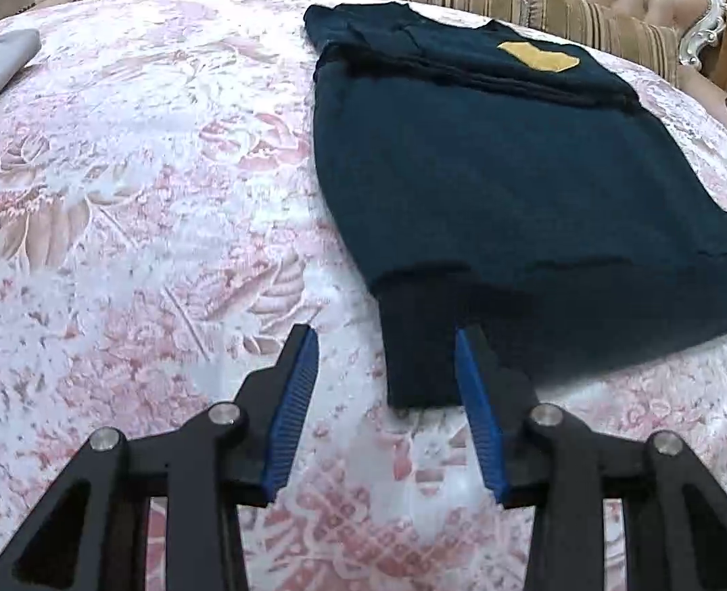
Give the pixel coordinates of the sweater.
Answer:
(517,188)

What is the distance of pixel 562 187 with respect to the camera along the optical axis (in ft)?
0.750

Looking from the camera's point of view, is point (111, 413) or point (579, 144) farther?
point (579, 144)

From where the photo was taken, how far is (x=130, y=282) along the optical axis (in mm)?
156

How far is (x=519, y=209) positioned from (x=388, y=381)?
0.122 meters

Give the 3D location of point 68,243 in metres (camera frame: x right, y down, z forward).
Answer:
(-0.141, -0.019, 0.161)

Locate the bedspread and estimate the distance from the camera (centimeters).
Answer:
(110,230), 17.0 centimeters

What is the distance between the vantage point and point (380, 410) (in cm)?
14.0

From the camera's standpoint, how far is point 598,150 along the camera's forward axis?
27.1 cm

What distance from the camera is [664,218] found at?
0.732 feet

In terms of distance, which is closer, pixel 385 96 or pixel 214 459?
pixel 214 459

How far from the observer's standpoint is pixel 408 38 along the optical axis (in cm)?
30.7

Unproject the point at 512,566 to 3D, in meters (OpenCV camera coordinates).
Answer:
(0.046, 0.090, 0.108)

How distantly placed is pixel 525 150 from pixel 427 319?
0.168 meters

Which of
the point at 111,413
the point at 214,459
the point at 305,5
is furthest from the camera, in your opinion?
the point at 305,5

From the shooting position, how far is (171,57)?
292 millimetres

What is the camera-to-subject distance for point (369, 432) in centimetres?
13.4

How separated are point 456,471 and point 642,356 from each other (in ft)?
0.346

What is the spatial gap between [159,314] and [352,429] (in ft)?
0.281
